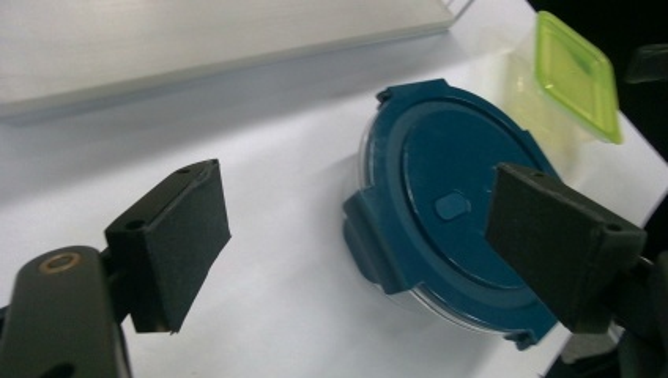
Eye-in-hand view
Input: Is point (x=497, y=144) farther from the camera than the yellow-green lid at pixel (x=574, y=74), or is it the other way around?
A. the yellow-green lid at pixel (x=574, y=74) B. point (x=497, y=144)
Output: A
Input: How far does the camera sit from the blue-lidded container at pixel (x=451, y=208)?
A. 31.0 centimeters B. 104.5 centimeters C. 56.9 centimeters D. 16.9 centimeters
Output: D
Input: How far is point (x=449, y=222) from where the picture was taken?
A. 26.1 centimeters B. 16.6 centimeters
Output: B
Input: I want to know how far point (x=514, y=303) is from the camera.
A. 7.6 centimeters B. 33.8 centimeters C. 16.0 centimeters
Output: C
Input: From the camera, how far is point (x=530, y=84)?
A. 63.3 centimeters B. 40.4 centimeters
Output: B
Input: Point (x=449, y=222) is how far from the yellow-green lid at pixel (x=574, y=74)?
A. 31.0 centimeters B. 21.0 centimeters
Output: A
